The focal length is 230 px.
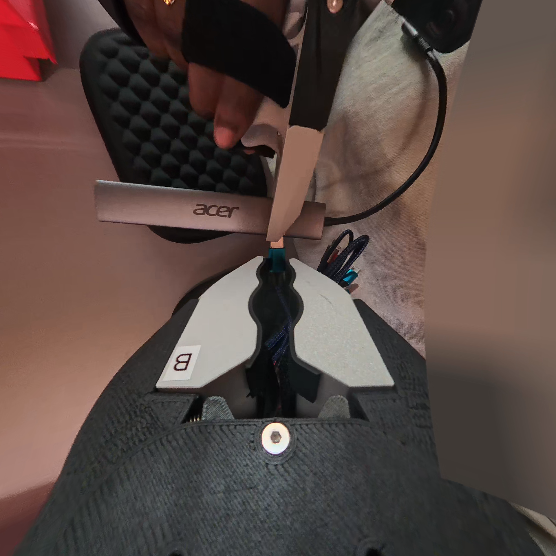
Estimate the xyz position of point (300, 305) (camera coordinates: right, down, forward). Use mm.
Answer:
(9, 11, 92)

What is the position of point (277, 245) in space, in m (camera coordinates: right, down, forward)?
(0.000, -0.019, 0.138)

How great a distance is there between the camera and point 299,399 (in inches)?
7.93

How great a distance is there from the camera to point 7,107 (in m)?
0.177

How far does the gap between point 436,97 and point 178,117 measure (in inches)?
7.98

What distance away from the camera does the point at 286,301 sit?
5.86 inches

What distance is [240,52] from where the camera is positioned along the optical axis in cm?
9.1

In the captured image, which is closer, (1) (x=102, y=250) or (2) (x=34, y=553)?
(2) (x=34, y=553)

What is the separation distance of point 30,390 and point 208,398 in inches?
8.26

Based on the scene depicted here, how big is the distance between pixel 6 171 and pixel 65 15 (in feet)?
0.460

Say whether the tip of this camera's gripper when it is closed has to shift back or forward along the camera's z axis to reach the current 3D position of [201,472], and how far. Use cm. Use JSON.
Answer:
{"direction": "back", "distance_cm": 9.9}

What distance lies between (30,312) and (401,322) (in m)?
0.320

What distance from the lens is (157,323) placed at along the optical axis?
0.689 feet

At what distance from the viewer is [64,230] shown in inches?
7.37

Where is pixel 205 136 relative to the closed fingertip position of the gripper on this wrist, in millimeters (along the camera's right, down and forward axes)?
(-65, -120, 70)

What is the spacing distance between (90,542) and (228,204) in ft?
0.390

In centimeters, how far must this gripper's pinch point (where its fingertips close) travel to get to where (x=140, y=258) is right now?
13.7

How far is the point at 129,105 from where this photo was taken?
0.190 meters

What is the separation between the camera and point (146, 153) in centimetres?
19.4

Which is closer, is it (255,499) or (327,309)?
(255,499)

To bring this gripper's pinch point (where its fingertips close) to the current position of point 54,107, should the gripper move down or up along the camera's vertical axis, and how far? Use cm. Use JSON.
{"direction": "up", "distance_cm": 12.8}

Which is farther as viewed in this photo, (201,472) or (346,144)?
(346,144)

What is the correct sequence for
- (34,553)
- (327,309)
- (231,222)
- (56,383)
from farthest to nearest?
(56,383), (231,222), (327,309), (34,553)

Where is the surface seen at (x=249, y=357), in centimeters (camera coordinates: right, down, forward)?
(-0.9, 2.4, 7.1)

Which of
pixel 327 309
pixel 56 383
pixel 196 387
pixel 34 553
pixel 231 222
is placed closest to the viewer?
pixel 34 553

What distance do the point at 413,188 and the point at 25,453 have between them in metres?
0.356

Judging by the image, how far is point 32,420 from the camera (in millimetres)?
176
